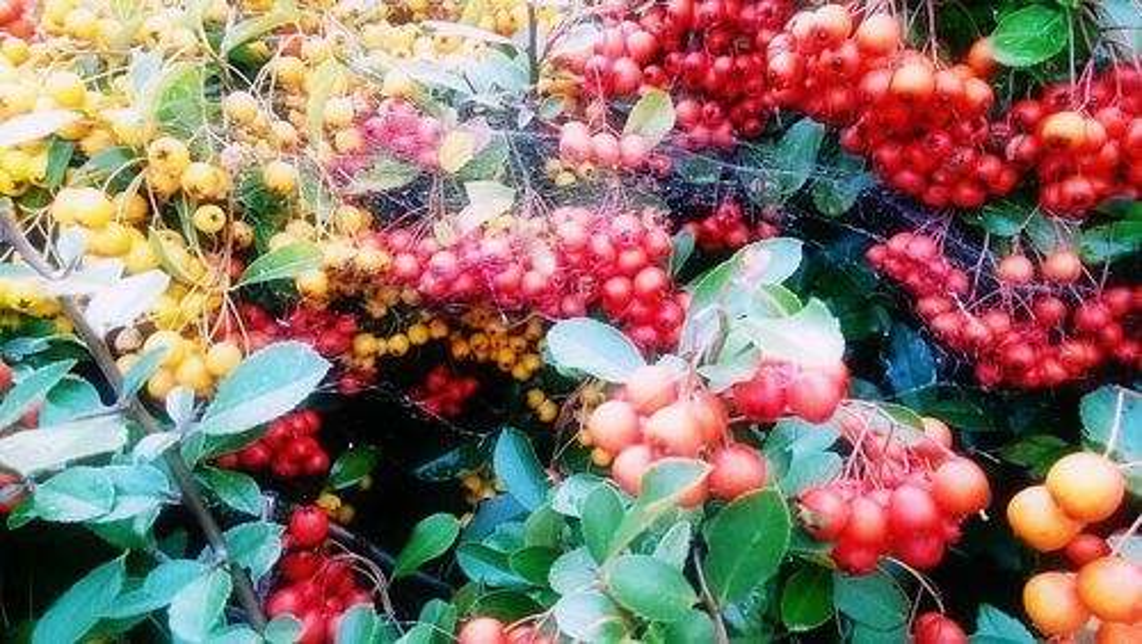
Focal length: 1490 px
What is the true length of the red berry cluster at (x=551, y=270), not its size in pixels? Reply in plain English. Best guess, 5.0 cm.
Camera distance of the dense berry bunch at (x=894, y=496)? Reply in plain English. 18.3 cm.
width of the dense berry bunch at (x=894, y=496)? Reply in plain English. That'd be about 2.3 cm.
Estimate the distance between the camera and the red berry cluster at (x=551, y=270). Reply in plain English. It's about 24.5 cm away.
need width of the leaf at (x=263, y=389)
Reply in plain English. Roughly 0.9 cm.
